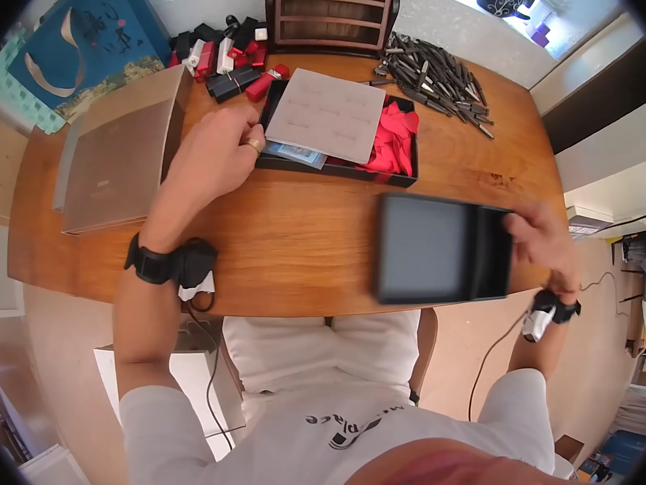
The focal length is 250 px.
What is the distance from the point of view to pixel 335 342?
444 millimetres

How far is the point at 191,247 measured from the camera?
22.7 cm

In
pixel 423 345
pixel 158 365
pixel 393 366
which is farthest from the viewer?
pixel 423 345

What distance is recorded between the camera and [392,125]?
286 millimetres

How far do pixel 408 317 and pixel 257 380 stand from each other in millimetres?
342

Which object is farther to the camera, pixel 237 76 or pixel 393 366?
pixel 393 366

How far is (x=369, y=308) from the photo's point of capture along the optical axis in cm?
28.7

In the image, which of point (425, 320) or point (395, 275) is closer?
point (395, 275)

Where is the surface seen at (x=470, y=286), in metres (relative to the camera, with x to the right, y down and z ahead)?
(0.185, 0.055, 0.268)

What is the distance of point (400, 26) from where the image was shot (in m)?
0.326

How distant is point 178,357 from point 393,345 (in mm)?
457

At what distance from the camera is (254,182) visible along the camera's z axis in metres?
0.308

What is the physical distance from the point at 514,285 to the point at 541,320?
0.069m

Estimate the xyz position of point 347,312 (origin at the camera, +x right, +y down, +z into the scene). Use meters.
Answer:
(0.028, 0.082, 0.284)

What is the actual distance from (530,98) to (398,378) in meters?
0.767

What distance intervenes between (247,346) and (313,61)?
0.542 metres

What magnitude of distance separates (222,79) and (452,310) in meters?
1.180

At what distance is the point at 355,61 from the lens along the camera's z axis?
1.115ft

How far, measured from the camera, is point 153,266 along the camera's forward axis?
0.658 feet

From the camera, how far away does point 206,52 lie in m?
0.275

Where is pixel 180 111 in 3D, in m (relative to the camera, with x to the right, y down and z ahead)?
(-0.211, -0.194, 0.284)

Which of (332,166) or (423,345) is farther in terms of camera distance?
(423,345)

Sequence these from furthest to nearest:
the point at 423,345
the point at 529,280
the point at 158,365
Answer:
1. the point at 423,345
2. the point at 529,280
3. the point at 158,365
